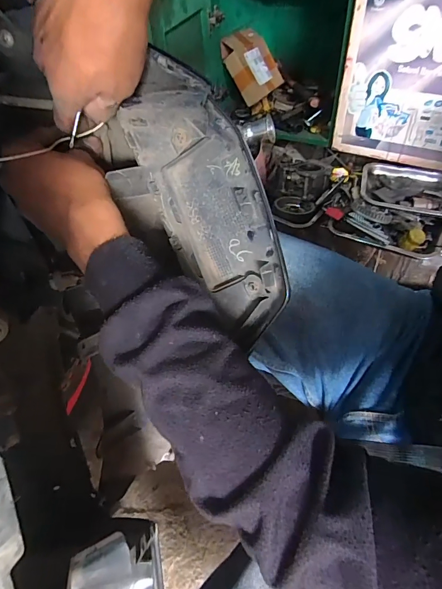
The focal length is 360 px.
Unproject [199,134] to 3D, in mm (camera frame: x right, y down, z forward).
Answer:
(-17, -126, 285)

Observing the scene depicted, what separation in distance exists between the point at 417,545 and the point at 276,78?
1329 millimetres

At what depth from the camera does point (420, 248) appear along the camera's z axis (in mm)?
812

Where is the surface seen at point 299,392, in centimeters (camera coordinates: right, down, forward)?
(9.8, 12.2, 44.4)

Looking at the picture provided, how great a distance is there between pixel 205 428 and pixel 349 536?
0.083 metres

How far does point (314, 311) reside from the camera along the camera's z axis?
393 mm

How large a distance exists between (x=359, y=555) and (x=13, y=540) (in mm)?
138

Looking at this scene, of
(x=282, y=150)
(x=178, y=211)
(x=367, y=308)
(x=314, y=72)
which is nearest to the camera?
(x=178, y=211)

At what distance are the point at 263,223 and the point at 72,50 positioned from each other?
178 millimetres

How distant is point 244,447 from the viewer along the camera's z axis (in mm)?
186

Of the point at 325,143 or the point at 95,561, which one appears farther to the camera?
the point at 325,143

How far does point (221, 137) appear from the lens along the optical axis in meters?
0.285

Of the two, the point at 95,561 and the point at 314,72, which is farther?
the point at 314,72

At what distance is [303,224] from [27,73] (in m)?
0.703

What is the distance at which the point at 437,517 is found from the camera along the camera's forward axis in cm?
16.2

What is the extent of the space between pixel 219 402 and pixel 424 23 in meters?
0.971

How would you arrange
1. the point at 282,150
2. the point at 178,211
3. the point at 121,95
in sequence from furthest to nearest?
the point at 282,150, the point at 178,211, the point at 121,95

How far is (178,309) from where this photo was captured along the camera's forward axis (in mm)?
223

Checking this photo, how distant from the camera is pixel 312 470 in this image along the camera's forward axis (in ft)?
0.600

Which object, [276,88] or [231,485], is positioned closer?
[231,485]

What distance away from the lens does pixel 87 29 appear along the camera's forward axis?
0.773 ft

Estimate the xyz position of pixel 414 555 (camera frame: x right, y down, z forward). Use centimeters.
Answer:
(8.4, 11.3, 15.1)

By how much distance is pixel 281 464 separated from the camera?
181 millimetres
